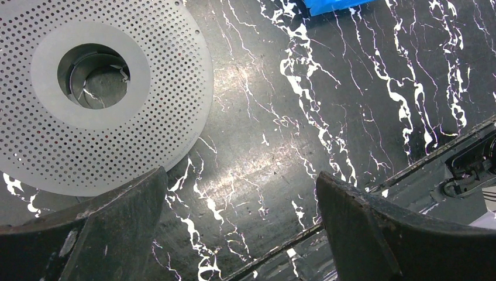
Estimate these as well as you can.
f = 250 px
Report fingertip-to-grey spool range. Round it.
14 centimetres.

